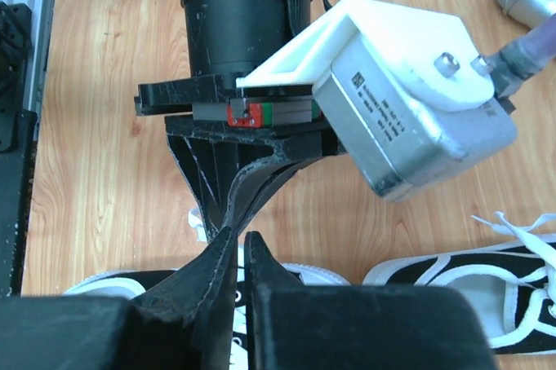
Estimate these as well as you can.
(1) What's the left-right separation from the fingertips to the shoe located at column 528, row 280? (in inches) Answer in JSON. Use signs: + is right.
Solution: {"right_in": 7.6}
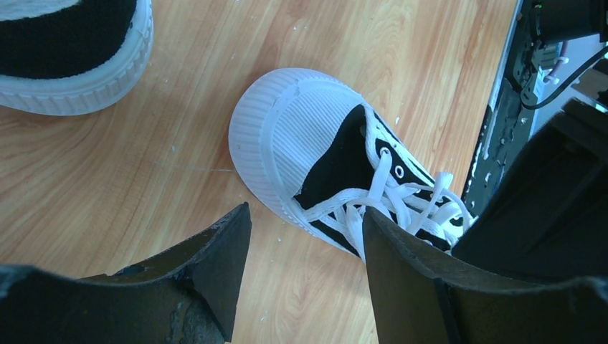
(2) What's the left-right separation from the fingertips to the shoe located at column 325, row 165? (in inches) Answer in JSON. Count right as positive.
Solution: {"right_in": 0.4}
